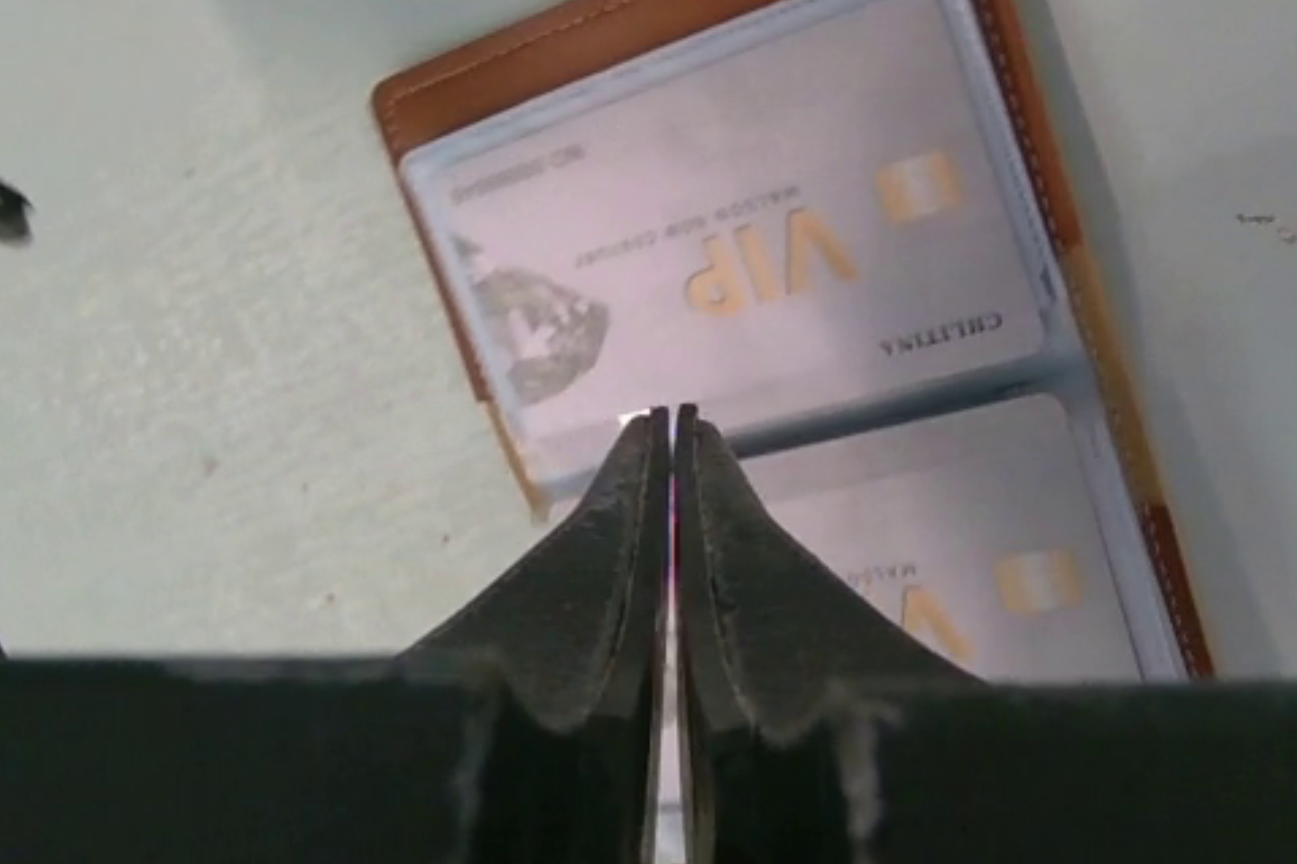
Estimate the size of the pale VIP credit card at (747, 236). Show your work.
Real size ≈ 9.1 cm
Edges: (474, 335), (1011, 141)
Apparent size = √((1011 - 474)² + (335 - 141)²) = 571 px
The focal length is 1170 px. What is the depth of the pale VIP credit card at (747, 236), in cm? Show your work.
Depth = focal length × real size / apparent size = 1170 × 9.1 / 571 = 18.6 cm
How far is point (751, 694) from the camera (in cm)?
6.8
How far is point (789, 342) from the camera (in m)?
0.174
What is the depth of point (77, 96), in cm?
22.4
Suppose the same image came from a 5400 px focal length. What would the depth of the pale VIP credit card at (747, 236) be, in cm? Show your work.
Depth = focal length × real size / apparent size = 5400 × 9.1 / 571 = 86.1 cm
